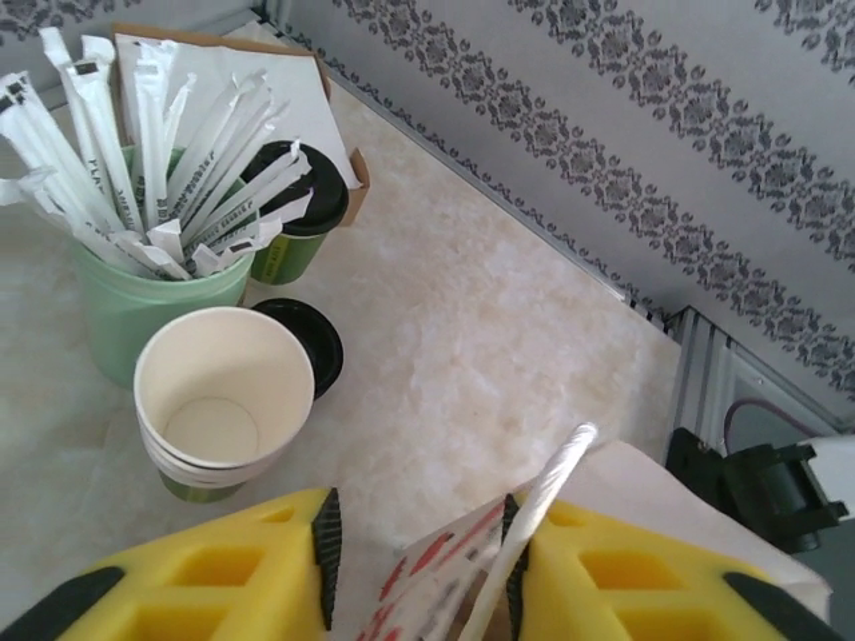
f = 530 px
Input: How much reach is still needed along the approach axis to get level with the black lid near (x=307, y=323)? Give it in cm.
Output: 33.7 cm
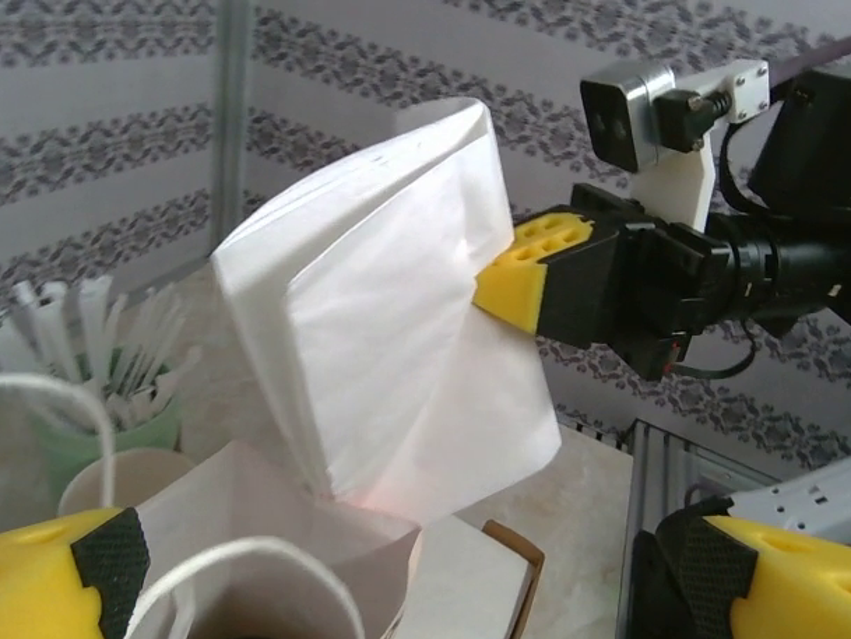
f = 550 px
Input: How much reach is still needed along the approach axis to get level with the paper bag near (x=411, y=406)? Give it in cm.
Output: 15.4 cm
